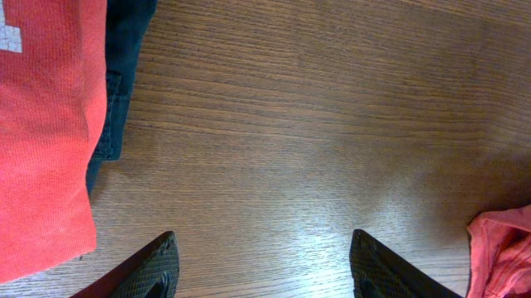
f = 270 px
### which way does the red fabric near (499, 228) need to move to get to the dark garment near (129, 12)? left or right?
left

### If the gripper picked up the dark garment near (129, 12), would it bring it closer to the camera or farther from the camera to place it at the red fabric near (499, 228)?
farther

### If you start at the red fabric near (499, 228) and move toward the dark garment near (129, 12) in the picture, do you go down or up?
up

